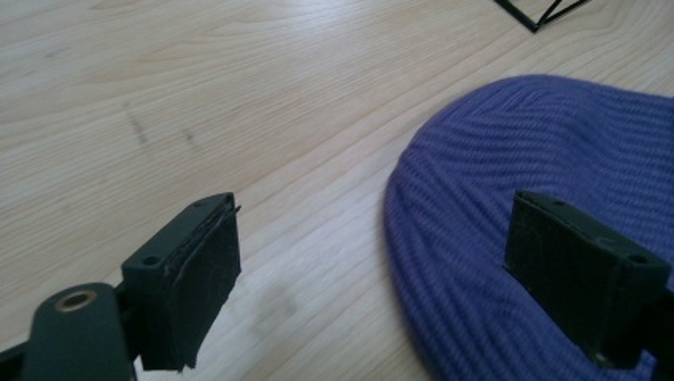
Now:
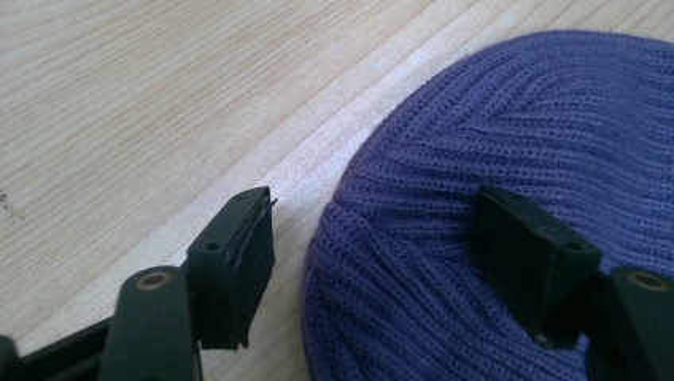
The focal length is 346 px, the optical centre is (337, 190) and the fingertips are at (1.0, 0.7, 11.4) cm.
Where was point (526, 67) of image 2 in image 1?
[526, 86]
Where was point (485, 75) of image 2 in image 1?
[500, 91]
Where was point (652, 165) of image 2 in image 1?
[616, 153]
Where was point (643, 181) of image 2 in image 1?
[611, 162]
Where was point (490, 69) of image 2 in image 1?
[503, 88]
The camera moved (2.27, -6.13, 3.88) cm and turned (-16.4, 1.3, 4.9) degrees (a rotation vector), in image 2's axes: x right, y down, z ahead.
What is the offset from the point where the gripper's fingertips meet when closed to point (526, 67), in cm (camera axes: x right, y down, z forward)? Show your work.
Same point in image 1: (526, 86)
Lens distortion: small
Corrected for the turn = (526, 86) rotated by (16.4, -1.3, -4.9) degrees = (528, -52)
Disparity in y = -52 - 67 = -119 px
Pixels from centre = -52 - 190 = -242 px
Depth = (focal length · move down - pixels from centre · move ahead) / disparity = (346 · (-6.13) - (-242) · 3.88) / (-119) = (-2120.98 - (-938.96)) / (-119) = -1182.02 / (-119) = 9.9 cm
Right of the camera = (x - centre x) · depth / focal length = (526 - 337) · 9.9 / 346 = 5.4 cm
Down from the camera = (y - centre y) · depth / focal length = (67 - 190) · 9.9 / 346 = -3.5 cm
Offset = (right, down, depth) - fingertips = (5.4, -3.5, 9.9) - (1.0, 0.7, 11.4) = (4.4, -4.2, -1.5) cm
Is that point where the fingertips would close? no
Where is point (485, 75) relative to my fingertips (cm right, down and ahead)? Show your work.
Same point in image 1: (500, 91)
Lens distortion: small
Corrected for the turn = (500, 91) rotated by (16.4, -1.3, -4.9) degrees = (498, -43)
Disparity in y = -43 - 75 = -118 px
Pixels from centre = -43 - 190 = -233 px
Depth = (focal length · move down - pixels from centre · move ahead) / disparity = (346 · (-6.13) - (-233) · 3.88) / (-118) = (-2120.98 - (-904.04)) / (-118) = -1216.94 / (-118) = 10.3 cm
Right of the camera = (x - centre x) · depth / focal length = (485 - 337) · 10.3 / 346 = 4.4 cm
Down from the camera = (y - centre y) · depth / focal length = (75 - 190) · 10.3 / 346 = -3.4 cm
Offset = (right, down, depth) - fingertips = (4.4, -3.4, 10.3) - (1.0, 0.7, 11.4) = (3.4, -4.1, -1.1) cm
Is that point where the fingertips would close? no
